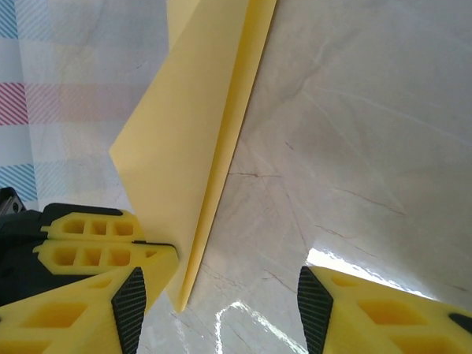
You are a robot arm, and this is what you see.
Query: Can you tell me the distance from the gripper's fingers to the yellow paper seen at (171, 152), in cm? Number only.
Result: 7.3
